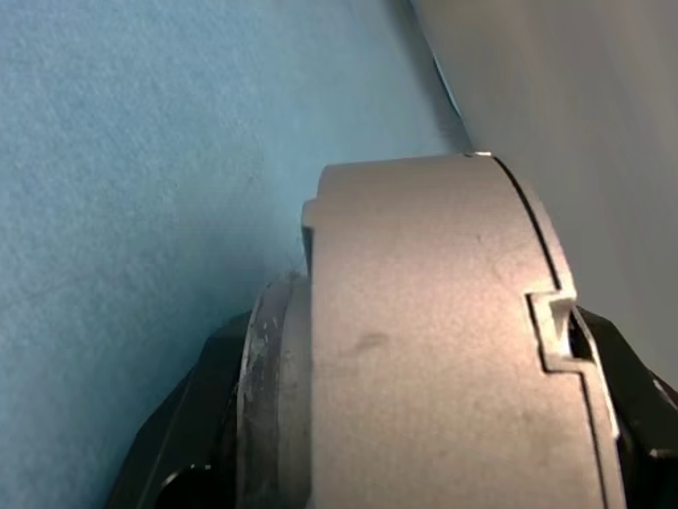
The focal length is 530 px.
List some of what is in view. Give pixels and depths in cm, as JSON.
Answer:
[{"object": "motor housing", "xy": [440, 377], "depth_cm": 6.2}]

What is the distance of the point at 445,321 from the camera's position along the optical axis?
0.065 meters

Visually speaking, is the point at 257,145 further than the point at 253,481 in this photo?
Yes

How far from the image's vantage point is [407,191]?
0.252 feet

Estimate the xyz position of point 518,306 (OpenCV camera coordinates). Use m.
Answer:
(0.023, 0.007, 0.065)

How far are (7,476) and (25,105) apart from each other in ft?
0.198

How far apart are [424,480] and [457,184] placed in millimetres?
41

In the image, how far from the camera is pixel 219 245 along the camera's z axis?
11.8 centimetres

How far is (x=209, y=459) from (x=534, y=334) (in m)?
0.043

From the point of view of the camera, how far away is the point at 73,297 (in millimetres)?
83

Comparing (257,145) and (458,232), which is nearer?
(458,232)

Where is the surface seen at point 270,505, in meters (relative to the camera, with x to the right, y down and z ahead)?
(-0.009, 0.033, 0.068)

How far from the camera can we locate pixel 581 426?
2.37 inches

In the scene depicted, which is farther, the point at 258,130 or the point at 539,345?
the point at 258,130

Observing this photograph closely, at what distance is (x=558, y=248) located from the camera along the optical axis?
7.1 centimetres

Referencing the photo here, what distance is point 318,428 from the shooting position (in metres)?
0.060

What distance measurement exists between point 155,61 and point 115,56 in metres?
0.012

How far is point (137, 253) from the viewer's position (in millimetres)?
96
